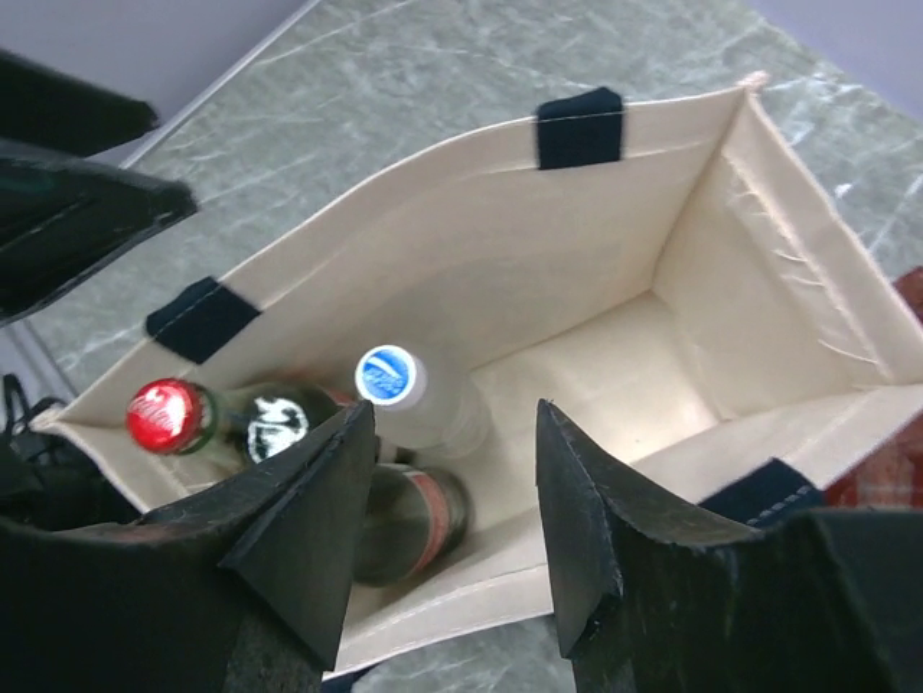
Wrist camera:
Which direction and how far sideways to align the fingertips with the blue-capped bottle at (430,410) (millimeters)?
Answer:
Left 17 millimeters
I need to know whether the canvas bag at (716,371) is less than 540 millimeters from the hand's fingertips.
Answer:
Yes
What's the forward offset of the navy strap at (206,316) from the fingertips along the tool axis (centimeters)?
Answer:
Approx. 8.2 centimeters
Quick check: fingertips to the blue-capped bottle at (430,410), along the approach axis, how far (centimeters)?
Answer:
Approx. 8.3 centimeters
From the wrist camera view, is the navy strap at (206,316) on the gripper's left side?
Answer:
Yes
